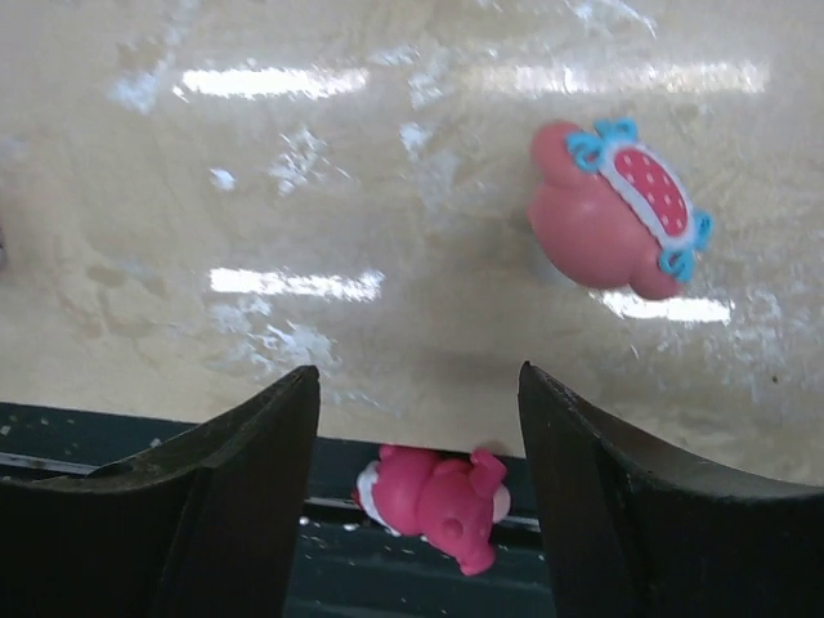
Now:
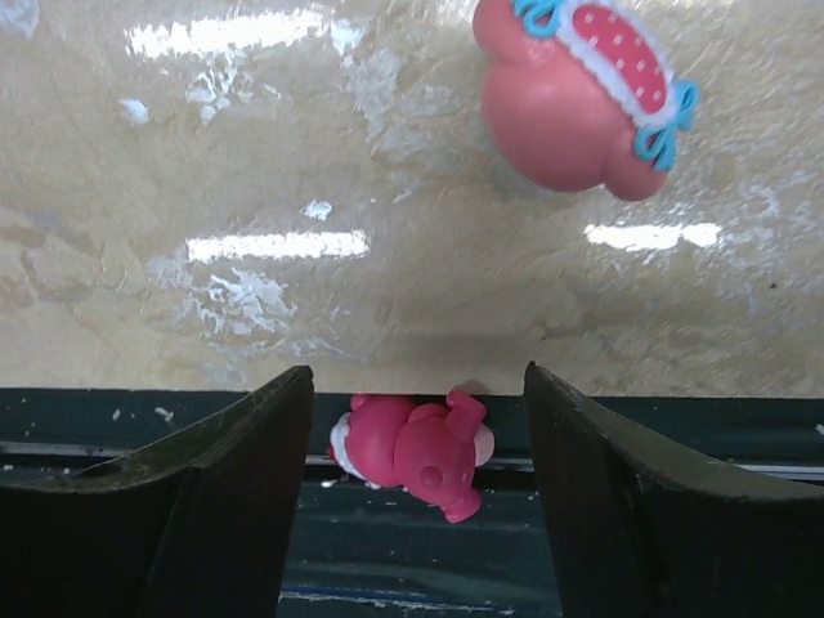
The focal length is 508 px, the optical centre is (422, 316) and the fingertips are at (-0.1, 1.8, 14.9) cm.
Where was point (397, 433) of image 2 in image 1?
[422, 485]
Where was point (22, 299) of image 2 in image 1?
[93, 330]
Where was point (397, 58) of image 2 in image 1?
[455, 157]
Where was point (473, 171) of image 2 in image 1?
[513, 258]
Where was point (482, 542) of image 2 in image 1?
[491, 597]
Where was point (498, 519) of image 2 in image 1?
[509, 576]
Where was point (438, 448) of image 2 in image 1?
[460, 502]
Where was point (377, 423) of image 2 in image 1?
[404, 473]
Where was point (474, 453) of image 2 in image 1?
[492, 509]
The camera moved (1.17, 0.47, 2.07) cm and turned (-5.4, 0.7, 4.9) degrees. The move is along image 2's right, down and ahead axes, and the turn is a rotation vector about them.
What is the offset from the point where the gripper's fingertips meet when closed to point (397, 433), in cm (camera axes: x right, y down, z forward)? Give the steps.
In image 1: (422, 485)
Lens distortion: small
Without the rotation = (422, 485) rotated by (5.4, -0.7, -4.9) degrees = (428, 433)
Disparity in x = 428 - 397 = 31 px
Pixels from centre = 428 - 422 = 6 px
Depth = (focal length * move right - pixels from centre * move ahead) / disparity = (508 * 1.17 - 6 * 2.07) / 31 = (594.36 - 12.42) / 31 = 581.94 / 31 = 18.8 cm
Right of the camera = (x - centre x) * depth / focal length = (397 - 422) * 18.8 / 508 = -0.9 cm
Down from the camera = (y - centre y) * depth / focal length = (433 - 316) * 18.8 / 508 = 4.3 cm
Offset = (right, down, depth) - fingertips = (-0.9, 4.3, 18.8) - (-0.1, 1.8, 14.9) = (-0.8, 2.5, 3.9) cm
Is that point where the fingertips would close? no
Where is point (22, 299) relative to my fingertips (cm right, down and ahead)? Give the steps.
In image 1: (93, 330)
Lens distortion: small
Without the rotation = (93, 330) rotated by (5.4, -0.7, -4.9) degrees = (85, 311)
Disparity in x = 85 - 22 = 63 px
Pixels from centre = 85 - 422 = -337 px
Depth = (focal length * move right - pixels from centre * move ahead) / disparity = (508 * 1.17 - (-337) * 2.07) / 63 = (594.36 - (-697.59)) / 63 = 1291.95 / 63 = 20.5 cm
Right of the camera ≈ -16.4 cm
Down from the camera ≈ -0.7 cm
Offset = (right, down, depth) - fingertips = (-16.4, -0.7, 20.5) - (-0.1, 1.8, 14.9) = (-16.3, -2.5, 5.6) cm
Is that point where the fingertips would close? no
